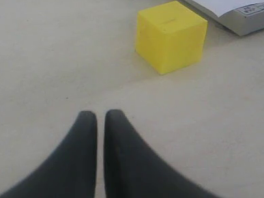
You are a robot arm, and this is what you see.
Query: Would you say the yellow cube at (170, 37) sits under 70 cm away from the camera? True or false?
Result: True
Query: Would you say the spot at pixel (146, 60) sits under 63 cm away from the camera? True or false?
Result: True
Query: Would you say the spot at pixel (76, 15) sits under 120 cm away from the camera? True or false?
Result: True
